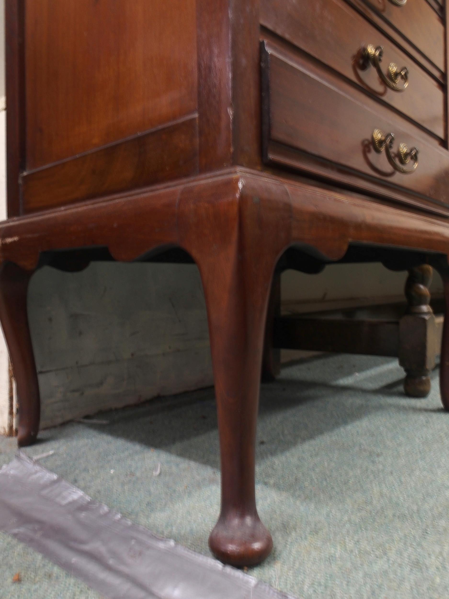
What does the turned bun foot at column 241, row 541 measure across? Approx. 60 mm
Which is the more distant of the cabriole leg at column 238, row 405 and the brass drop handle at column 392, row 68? The brass drop handle
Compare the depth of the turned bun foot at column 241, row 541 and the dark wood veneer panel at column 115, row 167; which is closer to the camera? The turned bun foot
